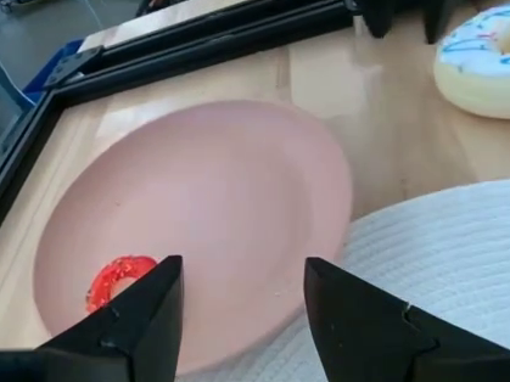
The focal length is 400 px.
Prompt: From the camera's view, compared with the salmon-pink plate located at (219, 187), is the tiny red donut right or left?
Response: left

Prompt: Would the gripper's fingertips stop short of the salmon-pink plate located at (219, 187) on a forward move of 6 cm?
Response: yes

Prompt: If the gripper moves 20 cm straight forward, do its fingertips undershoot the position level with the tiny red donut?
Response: no

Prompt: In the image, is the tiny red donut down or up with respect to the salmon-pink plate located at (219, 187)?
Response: down

